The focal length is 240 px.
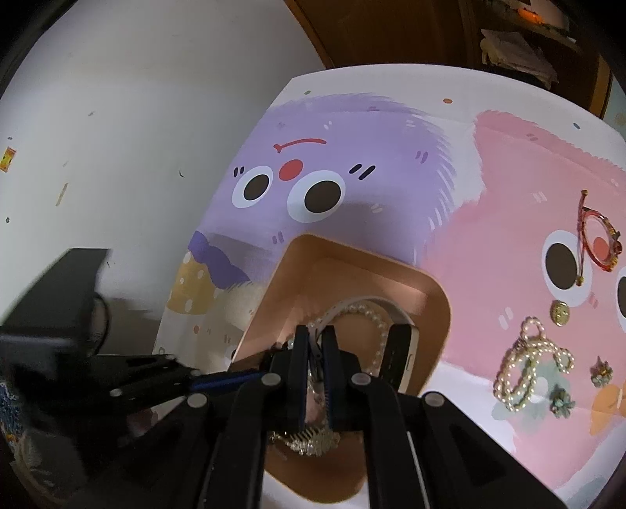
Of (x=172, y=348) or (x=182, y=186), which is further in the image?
(x=182, y=186)

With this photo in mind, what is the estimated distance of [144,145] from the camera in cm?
52.7

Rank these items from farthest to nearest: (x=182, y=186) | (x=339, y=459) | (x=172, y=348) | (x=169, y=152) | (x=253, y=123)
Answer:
(x=253, y=123)
(x=182, y=186)
(x=169, y=152)
(x=172, y=348)
(x=339, y=459)

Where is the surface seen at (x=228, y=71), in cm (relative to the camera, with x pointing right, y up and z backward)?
(-33.3, 77.4, -65.4)

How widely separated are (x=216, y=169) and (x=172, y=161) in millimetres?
189

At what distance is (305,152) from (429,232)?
182 mm

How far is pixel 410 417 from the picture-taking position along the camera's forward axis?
0.064 metres

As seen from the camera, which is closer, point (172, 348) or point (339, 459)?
point (339, 459)

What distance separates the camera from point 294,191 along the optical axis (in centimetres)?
26.1

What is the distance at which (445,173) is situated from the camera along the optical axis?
0.629ft

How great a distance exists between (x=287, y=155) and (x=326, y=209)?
11.3 cm

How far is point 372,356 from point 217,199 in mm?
296

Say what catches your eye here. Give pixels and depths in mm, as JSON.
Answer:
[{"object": "plain white wall", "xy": [137, 129], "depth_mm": 483}]

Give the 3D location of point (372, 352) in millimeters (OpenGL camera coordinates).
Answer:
(44, -62, -171)

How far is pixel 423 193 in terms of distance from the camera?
19.6cm

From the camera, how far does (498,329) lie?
0.137 m

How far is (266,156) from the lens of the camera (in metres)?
0.306

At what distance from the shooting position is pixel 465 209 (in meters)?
0.175
